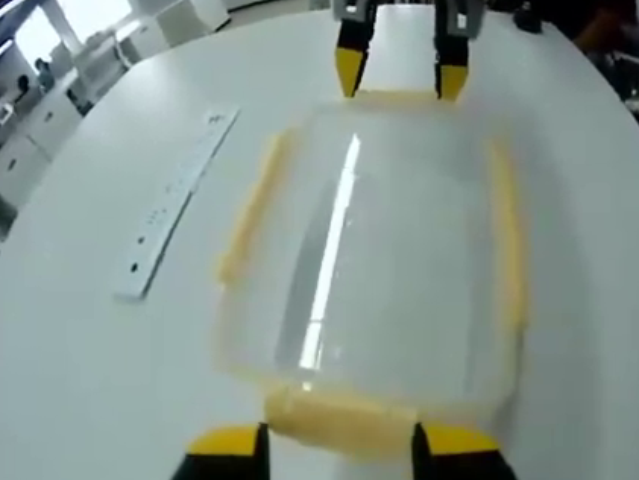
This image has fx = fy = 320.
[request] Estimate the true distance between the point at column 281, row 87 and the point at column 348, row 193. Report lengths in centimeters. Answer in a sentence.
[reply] The segment joining the point at column 281, row 87 and the point at column 348, row 193 has a length of 24.0 cm.
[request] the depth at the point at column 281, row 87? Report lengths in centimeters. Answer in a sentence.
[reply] The photo places the point at column 281, row 87 at a depth of 41.6 cm.
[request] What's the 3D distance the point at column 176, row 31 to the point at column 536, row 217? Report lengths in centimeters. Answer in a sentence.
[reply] In the real scene, the point at column 176, row 31 and the point at column 536, row 217 are separated by 437.9 cm, point to point.
